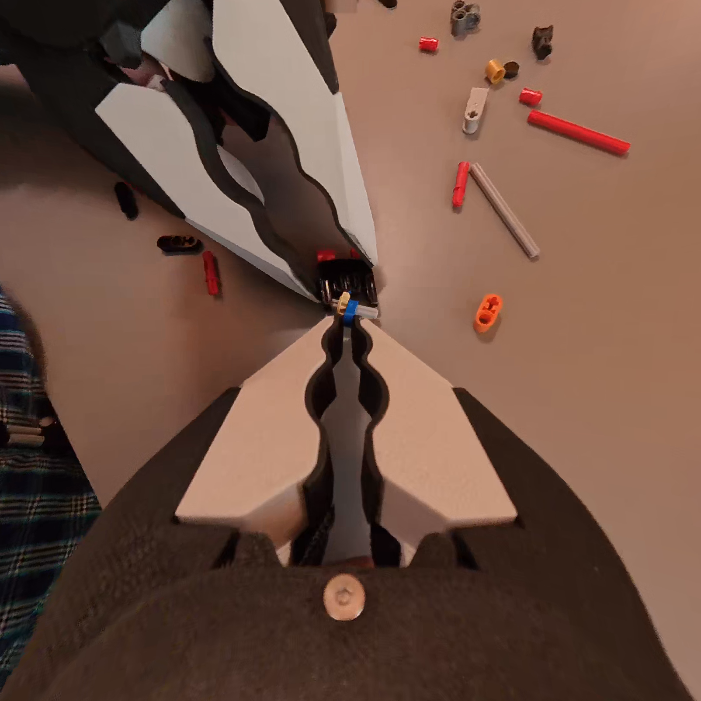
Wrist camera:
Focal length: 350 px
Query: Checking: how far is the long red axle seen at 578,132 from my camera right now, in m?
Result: 0.168 m.
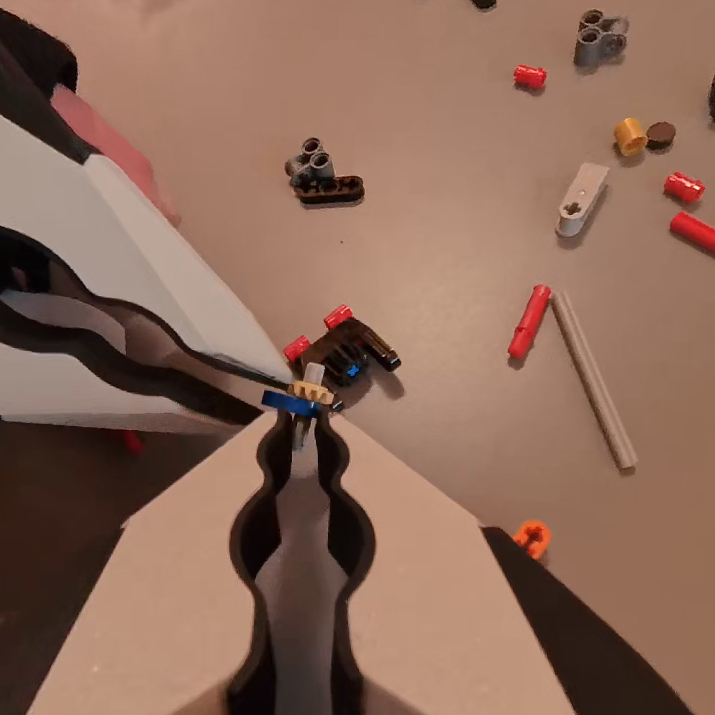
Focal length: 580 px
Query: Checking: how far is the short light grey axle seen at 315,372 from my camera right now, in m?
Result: 0.155 m.
